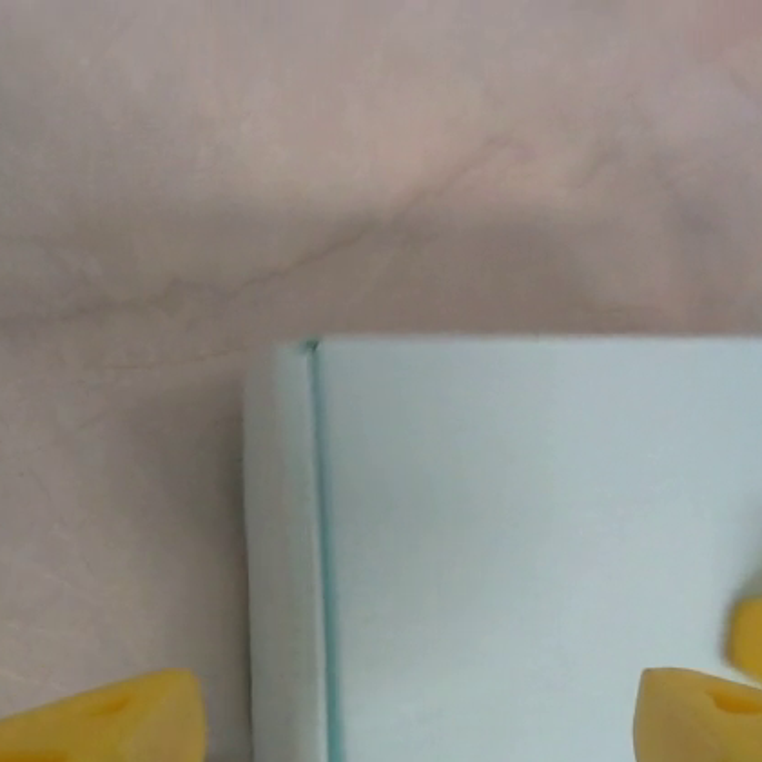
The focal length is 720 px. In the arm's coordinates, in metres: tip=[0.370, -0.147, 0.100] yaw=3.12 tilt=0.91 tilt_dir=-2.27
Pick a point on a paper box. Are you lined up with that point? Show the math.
Paper box: pixel (568, 545)
Going straight down, the gripper lands at: (186, 662)
Gap right in the picture ≈ 0.056 m
Gap up in the picture ≈ 0.024 m
Picture right, in the arm's axes = (cos(yaw), sin(yaw)) = (cos(3.12), sin(3.12)) = (-1.000, 0.022)
Picture up, in the arm's axes = (-sin(yaw), cos(yaw)) = (-0.022, -1.000)
Move = gap right × picture right + gap up × picture up = 0.056 × (-1.000, 0.022) + 0.024 × (-0.022, -1.000) = (-0.057, -0.023) m
Goal = tip + move = (0.370, -0.147) + (-0.057, -0.023) = (0.313, -0.170) m
Distance to move = √((-0.057)² + (-0.023)²) = 0.061 m
Lined up (within 0.02 m)? 0.061 ≥ 0.02, so no
